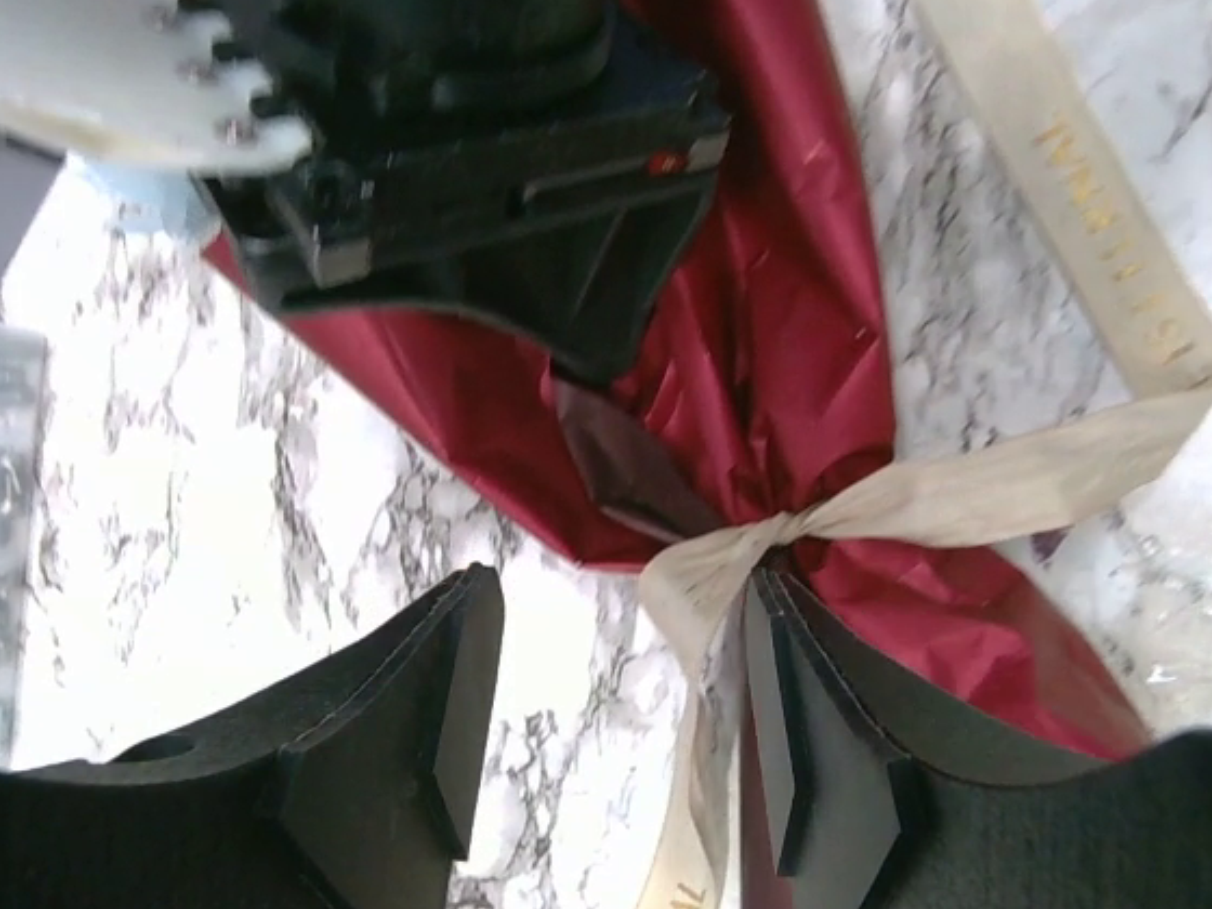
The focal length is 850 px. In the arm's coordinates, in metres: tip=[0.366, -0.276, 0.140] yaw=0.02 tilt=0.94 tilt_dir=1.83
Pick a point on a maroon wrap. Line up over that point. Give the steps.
Maroon wrap: at (762, 377)
Going straight down, the gripper lands at: (720, 566)
Offset right in the image ≈ 0.010 m
Offset up in the image ≈ 0.049 m
Image right, in the arm's axes = (cos(yaw), sin(yaw)) = (cos(0.02), sin(0.02)) = (1.000, 0.020)
Image up, in the arm's axes = (-sin(yaw), cos(yaw)) = (-0.020, 1.000)
Move = offset right * image right + offset up * image up = 0.010 * (1.000, 0.020) + 0.049 * (-0.020, 1.000) = (0.009, 0.049) m
Target = tip + move = (0.366, -0.276) + (0.009, 0.049) = (0.375, -0.227) m
Length of the move = sqrt(0.009^2 + 0.049^2) = 0.050 m
Lined up to begin with (within 0.02 m)? 0.050 >= 0.02, so no
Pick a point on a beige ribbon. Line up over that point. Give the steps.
Beige ribbon: at (1039, 481)
Going straight down, the gripper lands at: (720, 566)
Offset right in the image ≈ 0.076 m
Offset up in the image ≈ 0.021 m
Image right, in the arm's axes = (cos(yaw), sin(yaw)) = (cos(0.02), sin(0.02)) = (1.000, 0.020)
Image up, in the arm's axes = (-sin(yaw), cos(yaw)) = (-0.020, 1.000)
Move = offset right * image right + offset up * image up = 0.076 * (1.000, 0.020) + 0.021 * (-0.020, 1.000) = (0.076, 0.023) m
Target = tip + move = (0.366, -0.276) + (0.076, 0.023) = (0.442, -0.253) m
Length of the move = sqrt(0.076^2 + 0.023^2) = 0.079 m
Lined up to begin with (within 0.02 m)? 0.079 >= 0.02, so no
